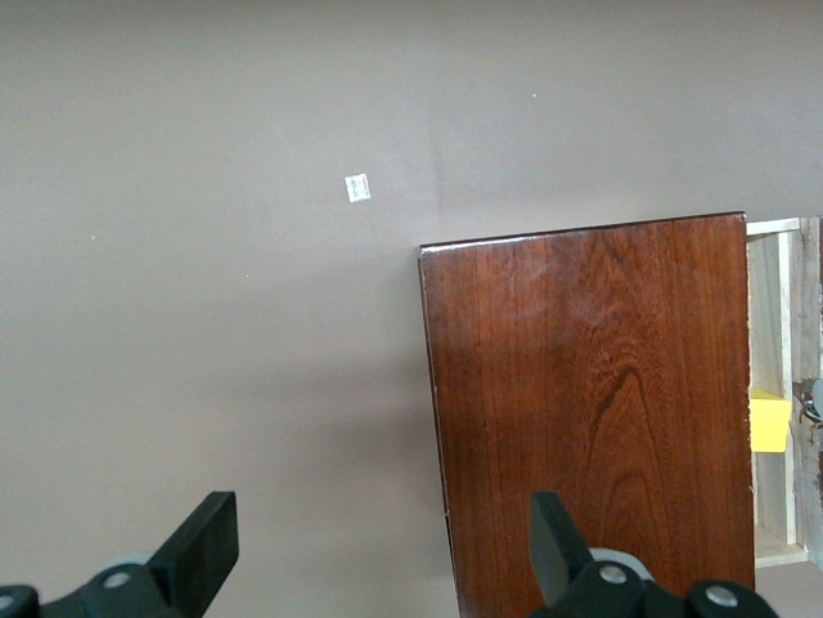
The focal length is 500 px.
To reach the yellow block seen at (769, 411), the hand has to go right.
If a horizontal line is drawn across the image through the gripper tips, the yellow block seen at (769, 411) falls above it.
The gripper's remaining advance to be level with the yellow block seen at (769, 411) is 28 centimetres.
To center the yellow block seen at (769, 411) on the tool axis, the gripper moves 33 centimetres to the right and 5 centimetres down.
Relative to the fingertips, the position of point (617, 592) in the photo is lower.
